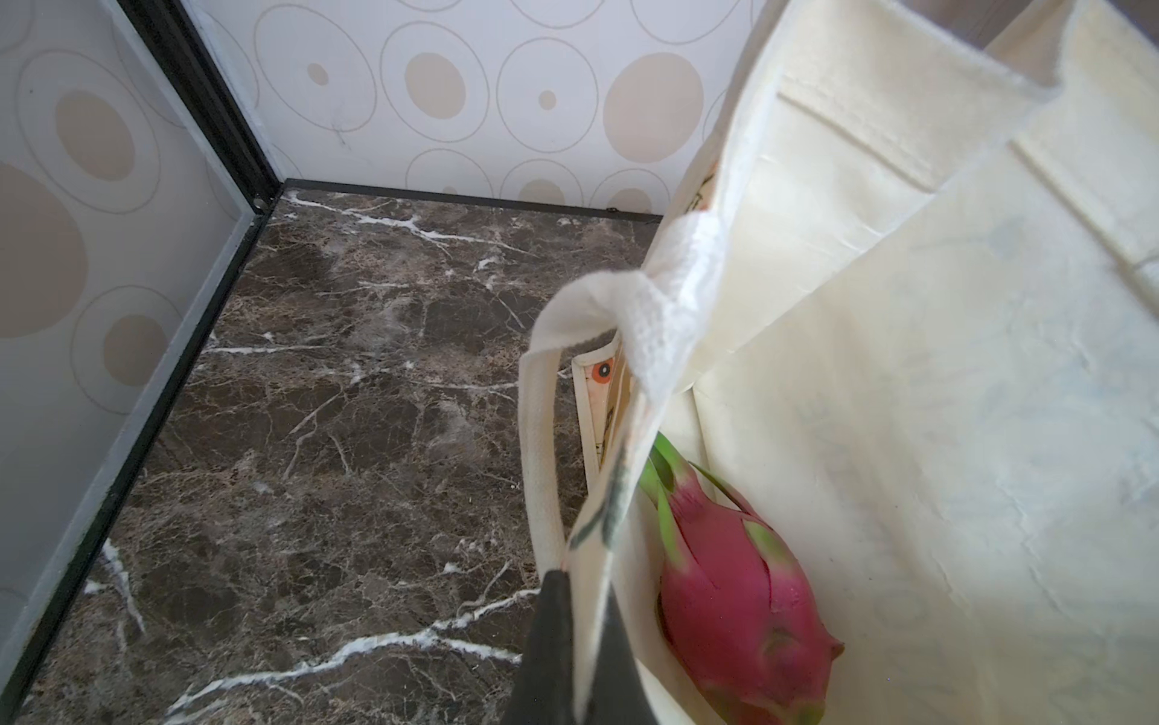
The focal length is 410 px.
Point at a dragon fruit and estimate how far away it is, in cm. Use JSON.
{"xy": [754, 647], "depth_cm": 19.8}
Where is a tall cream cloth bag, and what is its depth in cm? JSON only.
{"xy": [883, 318], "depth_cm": 19.1}
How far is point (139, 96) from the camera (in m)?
0.347
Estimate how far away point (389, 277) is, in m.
0.404
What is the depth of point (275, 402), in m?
0.330
